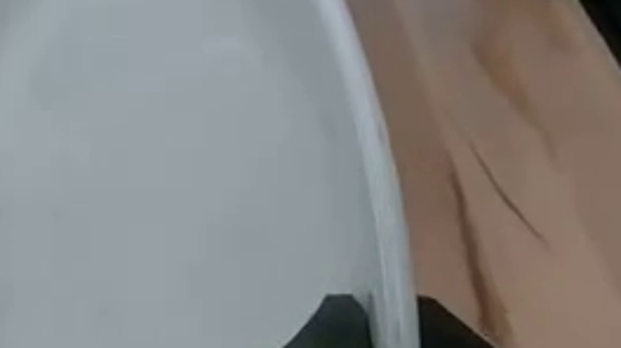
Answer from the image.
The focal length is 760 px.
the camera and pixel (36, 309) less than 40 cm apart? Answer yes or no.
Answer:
Yes.
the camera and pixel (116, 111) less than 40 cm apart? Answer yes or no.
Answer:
Yes.
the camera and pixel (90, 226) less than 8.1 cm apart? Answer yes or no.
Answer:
No.
